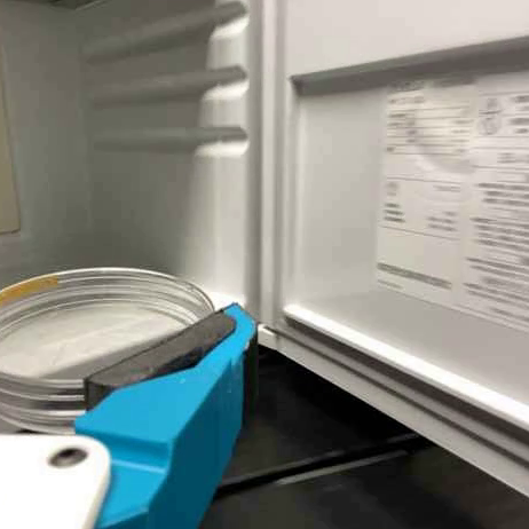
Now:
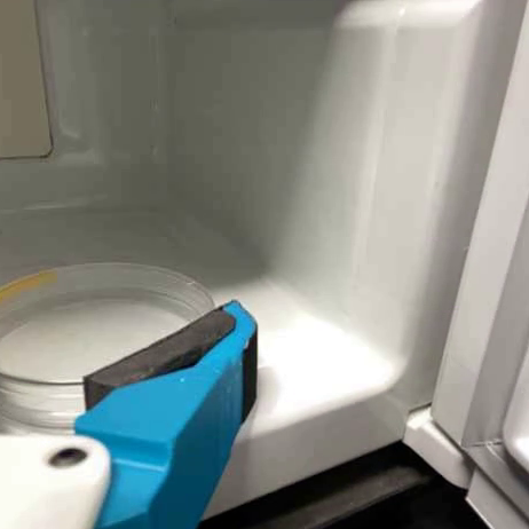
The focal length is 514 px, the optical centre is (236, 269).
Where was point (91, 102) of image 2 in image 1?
[46, 196]
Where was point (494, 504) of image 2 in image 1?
[288, 346]
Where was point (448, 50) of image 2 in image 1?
[238, 166]
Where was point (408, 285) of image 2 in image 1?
[240, 258]
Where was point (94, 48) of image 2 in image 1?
[48, 164]
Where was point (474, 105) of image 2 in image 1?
[250, 184]
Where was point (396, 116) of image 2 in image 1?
[225, 190]
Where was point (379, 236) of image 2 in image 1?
[226, 240]
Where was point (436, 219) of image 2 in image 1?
[245, 227]
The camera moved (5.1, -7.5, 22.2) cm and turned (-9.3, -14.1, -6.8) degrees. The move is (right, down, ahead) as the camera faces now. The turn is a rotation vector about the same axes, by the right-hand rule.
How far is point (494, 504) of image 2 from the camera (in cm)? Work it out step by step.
Same point in image 1: (288, 346)
Lens distortion: small
Corrected for the turn = (288, 346) rotated by (9.3, 14.1, 6.8) degrees = (415, 277)
Disparity in y = 277 - 504 = -227 px
Pixels from centre = 277 - 269 = 8 px
Depth = (focal length * move down - pixels from centre * move ahead) / disparity = (514 * (-7.5) - 8 * 22.2) / (-227) = (-3855 - 177.6) / (-227) = -4032.6 / (-227) = 17.8 cm
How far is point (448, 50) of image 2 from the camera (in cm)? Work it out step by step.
Same point in image 1: (238, 166)
Lens distortion: small
Corrected for the turn = (238, 166) rotated by (9.3, 14.1, 6.8) degrees = (389, 79)
Disparity in x = 389 - 448 = -59 px
Pixels from centre = 389 - 236 = 153 px
Depth = (focal length * move right - pixels from centre * move ahead) / disparity = (514 * 5.1 - 153 * 22.2) / (-59) = (2621.4 - 3396.6) / (-59) = -775.2 / (-59) = 13.1 cm
